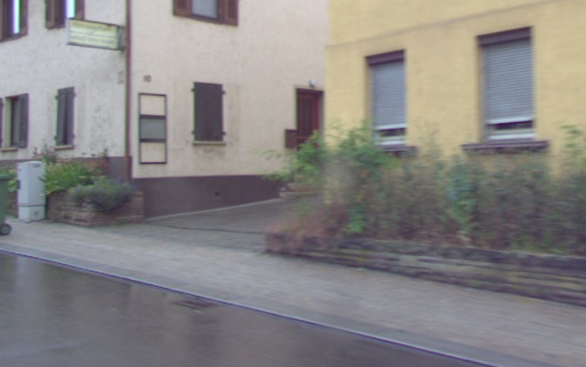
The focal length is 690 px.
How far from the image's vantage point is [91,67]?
1560cm

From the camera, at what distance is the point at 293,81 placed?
57.4ft

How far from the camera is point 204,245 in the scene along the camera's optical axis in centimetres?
1120

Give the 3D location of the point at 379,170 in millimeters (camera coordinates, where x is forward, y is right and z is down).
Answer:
(8688, 1085, -147)

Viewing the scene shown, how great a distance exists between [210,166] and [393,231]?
7.98 meters

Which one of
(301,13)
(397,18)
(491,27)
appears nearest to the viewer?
(491,27)

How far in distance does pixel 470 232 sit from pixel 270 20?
35.4 feet

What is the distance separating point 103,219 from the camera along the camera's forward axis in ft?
45.5

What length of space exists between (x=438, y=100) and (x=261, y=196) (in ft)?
28.2

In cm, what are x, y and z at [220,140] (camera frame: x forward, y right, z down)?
(1599, -157, -95)

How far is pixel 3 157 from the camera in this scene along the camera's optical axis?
18597 millimetres

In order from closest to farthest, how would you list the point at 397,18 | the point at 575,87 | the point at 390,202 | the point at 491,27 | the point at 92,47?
1. the point at 575,87
2. the point at 491,27
3. the point at 390,202
4. the point at 397,18
5. the point at 92,47

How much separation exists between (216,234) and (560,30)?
6741 millimetres

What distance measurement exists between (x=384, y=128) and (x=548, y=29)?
2.95 meters

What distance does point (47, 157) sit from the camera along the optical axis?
54.6 feet

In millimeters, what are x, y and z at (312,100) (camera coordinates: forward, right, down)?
(18343, 523, -2127)

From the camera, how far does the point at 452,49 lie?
333 inches

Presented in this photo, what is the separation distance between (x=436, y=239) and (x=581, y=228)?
182cm

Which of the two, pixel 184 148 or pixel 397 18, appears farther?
pixel 184 148

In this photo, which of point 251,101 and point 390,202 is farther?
point 251,101

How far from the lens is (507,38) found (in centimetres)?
781

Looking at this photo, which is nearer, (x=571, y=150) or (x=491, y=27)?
(x=571, y=150)

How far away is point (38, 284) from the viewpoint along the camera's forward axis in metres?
17.7
